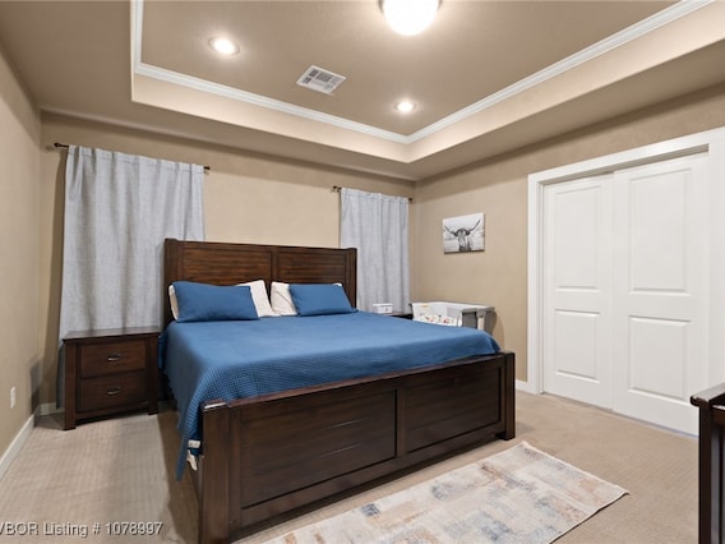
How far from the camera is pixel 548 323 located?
3.65m

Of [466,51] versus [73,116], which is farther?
[73,116]

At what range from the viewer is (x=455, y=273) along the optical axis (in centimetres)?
451

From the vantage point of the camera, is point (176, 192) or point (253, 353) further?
point (176, 192)

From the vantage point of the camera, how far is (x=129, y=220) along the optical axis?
11.1 feet

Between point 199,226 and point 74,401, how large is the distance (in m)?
1.68

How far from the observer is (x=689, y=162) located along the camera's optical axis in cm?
269

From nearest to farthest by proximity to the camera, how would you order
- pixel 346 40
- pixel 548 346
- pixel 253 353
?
pixel 253 353 → pixel 346 40 → pixel 548 346

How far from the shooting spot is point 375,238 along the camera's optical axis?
4755mm

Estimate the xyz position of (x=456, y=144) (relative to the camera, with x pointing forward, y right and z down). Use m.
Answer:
(3.74, 0.92, -1.23)

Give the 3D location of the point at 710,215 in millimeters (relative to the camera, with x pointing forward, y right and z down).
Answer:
(2532, 2328, -380)

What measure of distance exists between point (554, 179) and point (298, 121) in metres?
2.42

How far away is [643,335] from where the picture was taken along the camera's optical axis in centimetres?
296

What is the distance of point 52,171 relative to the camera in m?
3.19

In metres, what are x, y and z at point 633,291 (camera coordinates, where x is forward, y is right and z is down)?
(3.02, 2.15, 0.16)

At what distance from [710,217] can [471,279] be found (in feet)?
6.97

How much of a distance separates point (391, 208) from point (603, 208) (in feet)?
7.77

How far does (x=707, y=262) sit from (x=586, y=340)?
3.64 ft

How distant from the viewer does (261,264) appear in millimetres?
3912

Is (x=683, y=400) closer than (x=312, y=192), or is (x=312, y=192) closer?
(x=683, y=400)

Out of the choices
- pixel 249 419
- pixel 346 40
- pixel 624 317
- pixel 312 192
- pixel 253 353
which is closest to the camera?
pixel 249 419

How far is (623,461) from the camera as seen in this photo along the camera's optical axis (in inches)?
89.2

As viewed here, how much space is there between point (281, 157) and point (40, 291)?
242 centimetres
